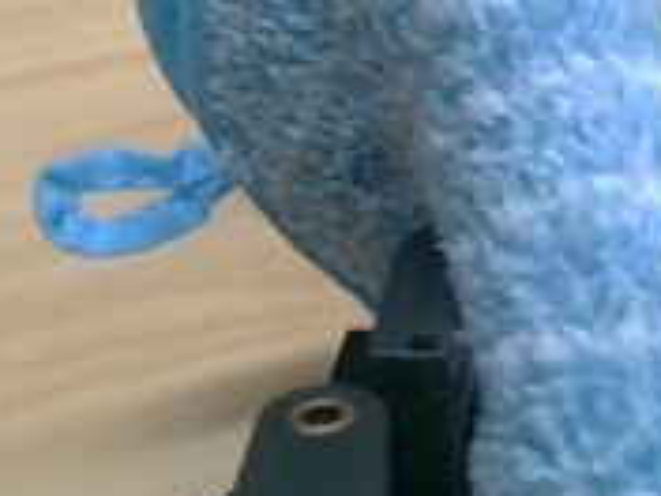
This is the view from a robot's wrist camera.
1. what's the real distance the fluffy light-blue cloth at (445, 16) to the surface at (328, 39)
About 16 millimeters.
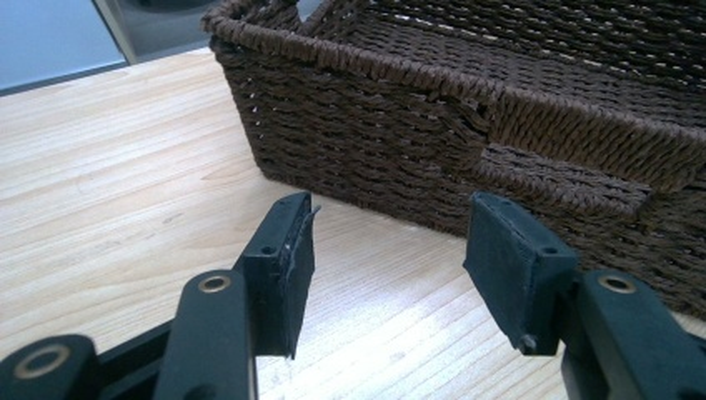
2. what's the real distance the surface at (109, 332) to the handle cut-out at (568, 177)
About 319 millimeters.
